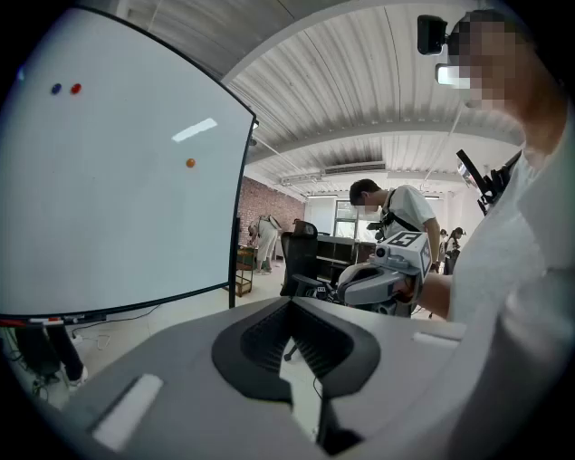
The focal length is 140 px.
Q: camera to the surface at 312,195 distance pls
[m]
A: 4.88 m
Q: camera to the surface at 197,309 distance pls
[m]
A: 1.63 m
Q: camera to the surface at 223,224 distance pls
[m]
A: 0.57 m
Q: camera to the surface at 167,190 distance pls
[m]
A: 0.36 m
Q: camera to the surface at 301,225 distance pls
[m]
A: 1.34 m
